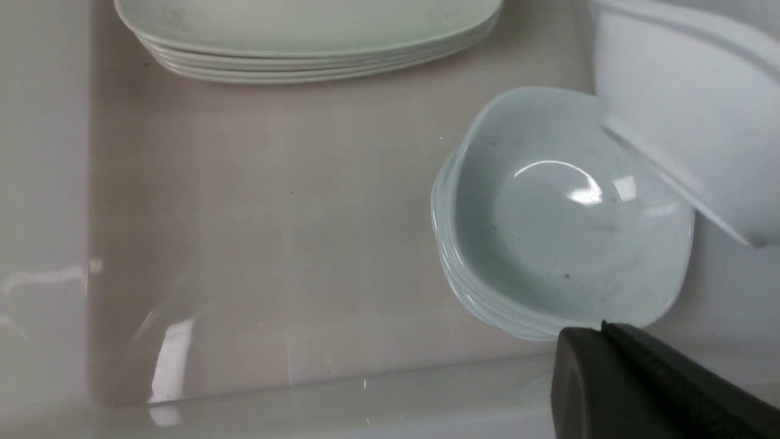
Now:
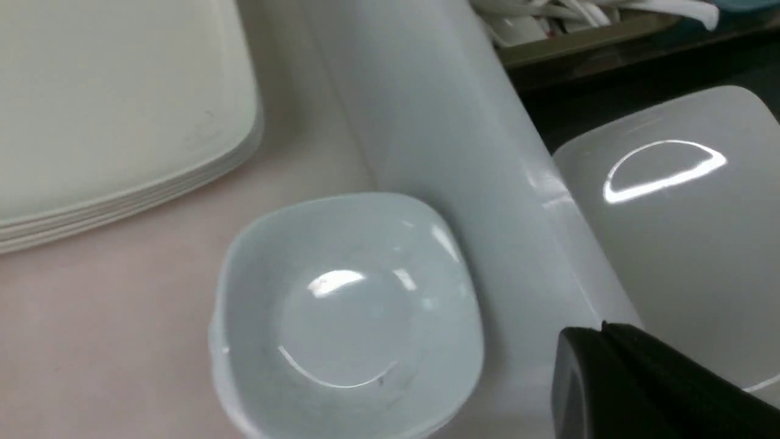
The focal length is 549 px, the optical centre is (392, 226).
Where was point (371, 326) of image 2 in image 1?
[580, 223]
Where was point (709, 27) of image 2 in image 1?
out of view
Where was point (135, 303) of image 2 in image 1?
[355, 156]
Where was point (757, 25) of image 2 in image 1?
out of view
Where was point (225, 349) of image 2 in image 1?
[453, 205]
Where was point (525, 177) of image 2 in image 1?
out of view
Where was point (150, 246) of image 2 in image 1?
[375, 109]
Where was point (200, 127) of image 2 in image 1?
[448, 0]
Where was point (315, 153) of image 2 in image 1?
[539, 51]
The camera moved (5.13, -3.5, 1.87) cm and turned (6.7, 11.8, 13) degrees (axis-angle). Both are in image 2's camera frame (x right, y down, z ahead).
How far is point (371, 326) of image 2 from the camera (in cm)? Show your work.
In image 1: (580, 223)
Lens distortion: small
Without the rotation = (580, 223) rotated by (-6.7, -11.8, -13) degrees = (463, 258)
Shift in x = 463 − 371 = 92 px
Pixels from centre = 463 − 392 = 71 px
Depth = (focal length × move right − pixels from centre × move ahead) ÷ shift = (549 × 5.13 − 71 × 1.87) ÷ 92 = (2816.37 − 132.77) ÷ 92 = 2683.6 ÷ 92 = 29.2 cm
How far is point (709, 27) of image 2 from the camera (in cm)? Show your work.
In image 1: out of view, so can't triangulate
Estimated depth ≈ 37.5 cm
